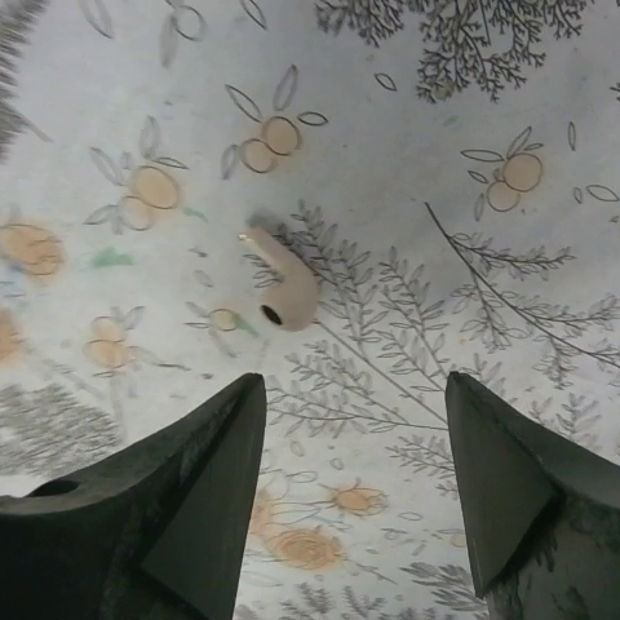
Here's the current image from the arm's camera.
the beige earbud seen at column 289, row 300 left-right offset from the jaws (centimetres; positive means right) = -1.9
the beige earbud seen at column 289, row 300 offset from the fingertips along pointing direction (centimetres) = 2.7
